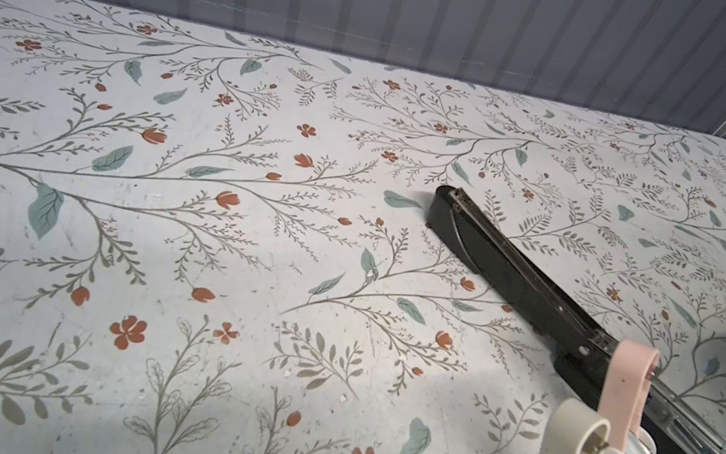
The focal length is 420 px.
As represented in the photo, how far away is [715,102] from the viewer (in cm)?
69.8

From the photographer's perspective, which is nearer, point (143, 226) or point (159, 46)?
point (143, 226)

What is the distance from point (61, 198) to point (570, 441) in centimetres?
28.8

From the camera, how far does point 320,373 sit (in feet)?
0.713

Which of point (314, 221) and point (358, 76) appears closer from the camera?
point (314, 221)

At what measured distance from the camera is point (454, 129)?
442 mm

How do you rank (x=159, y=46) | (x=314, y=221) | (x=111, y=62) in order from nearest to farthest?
(x=314, y=221) < (x=111, y=62) < (x=159, y=46)

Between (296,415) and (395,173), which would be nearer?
(296,415)

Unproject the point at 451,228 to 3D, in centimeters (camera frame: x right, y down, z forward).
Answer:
(6.5, 0.2, 30.6)

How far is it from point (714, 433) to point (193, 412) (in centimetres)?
27.8

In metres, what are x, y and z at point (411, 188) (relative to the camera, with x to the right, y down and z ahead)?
(0.041, -0.029, 0.351)

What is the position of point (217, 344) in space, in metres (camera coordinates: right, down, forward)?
(-0.075, 0.057, 0.213)

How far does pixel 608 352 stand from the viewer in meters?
0.247

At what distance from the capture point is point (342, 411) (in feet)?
0.678

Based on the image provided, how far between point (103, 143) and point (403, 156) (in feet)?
0.752

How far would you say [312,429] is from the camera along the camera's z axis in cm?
19.7

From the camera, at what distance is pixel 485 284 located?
0.983ft

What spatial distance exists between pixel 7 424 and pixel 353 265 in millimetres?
184

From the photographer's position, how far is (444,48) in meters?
0.552

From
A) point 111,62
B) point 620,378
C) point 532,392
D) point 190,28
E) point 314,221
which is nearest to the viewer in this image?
point 620,378

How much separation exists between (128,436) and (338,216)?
17.8 cm

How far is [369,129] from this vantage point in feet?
1.292

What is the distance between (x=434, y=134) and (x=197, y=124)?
21.8 cm
